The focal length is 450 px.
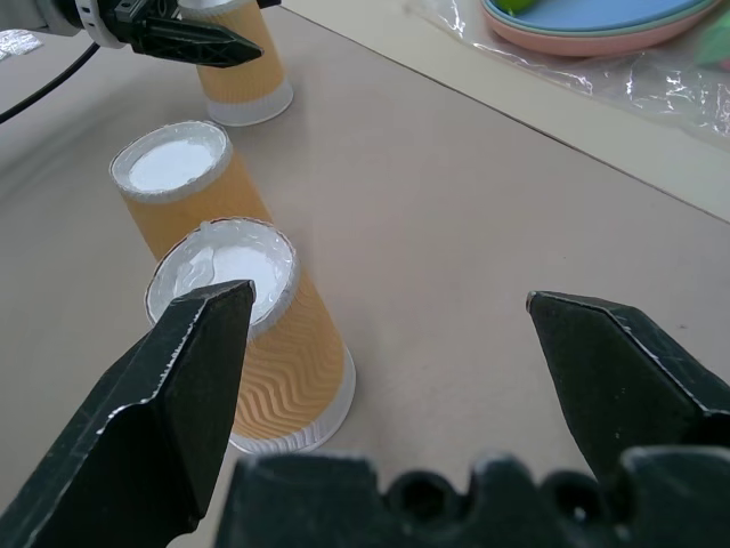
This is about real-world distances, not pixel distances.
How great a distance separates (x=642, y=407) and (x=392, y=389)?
149 millimetres

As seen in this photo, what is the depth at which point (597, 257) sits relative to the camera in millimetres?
237

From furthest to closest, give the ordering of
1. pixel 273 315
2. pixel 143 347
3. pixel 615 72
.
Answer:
pixel 615 72, pixel 273 315, pixel 143 347

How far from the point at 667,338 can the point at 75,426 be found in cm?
8.5

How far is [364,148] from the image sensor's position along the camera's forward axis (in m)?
0.321

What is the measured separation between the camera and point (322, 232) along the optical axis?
275mm

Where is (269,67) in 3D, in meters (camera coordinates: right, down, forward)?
(-0.065, -0.151, 0.328)

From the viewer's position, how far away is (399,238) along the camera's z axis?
265 mm

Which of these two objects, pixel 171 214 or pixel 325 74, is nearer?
pixel 171 214

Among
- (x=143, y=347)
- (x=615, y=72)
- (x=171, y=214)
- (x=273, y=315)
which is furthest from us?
(x=615, y=72)

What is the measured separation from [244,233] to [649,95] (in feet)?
0.976

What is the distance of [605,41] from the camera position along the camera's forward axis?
0.303 meters

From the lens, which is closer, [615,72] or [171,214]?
[171,214]

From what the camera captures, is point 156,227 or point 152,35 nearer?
point 156,227

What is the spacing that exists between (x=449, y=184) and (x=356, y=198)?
0.198 feet

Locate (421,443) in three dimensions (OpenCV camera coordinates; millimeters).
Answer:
(27, 73, 193)

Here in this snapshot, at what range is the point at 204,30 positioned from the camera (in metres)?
0.279

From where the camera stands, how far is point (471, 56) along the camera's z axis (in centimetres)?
36.4

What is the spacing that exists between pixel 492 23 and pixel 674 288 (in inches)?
10.04

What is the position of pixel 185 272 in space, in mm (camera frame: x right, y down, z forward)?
(-57, -1, 148)

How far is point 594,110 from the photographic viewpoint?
30.5 cm

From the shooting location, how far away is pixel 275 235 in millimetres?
149

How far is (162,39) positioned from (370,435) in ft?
0.865
